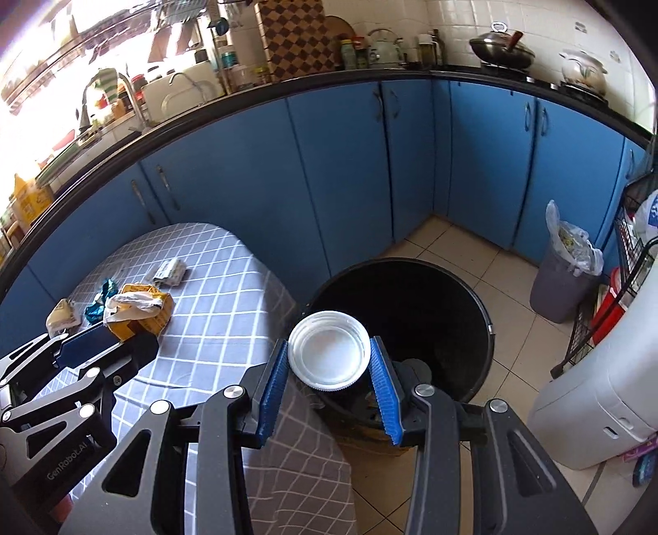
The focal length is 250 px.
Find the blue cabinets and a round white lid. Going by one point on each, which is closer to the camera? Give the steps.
Blue cabinets: at (350, 173), depth ≈ 76.7 cm
Round white lid: at (328, 357), depth ≈ 12.4 cm
Depths: 12.4 < 76.7
Answer: round white lid
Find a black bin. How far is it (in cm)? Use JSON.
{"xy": [411, 264], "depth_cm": 32.6}
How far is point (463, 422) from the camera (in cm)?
6.4
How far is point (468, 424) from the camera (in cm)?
6.3
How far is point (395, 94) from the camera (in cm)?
69.3
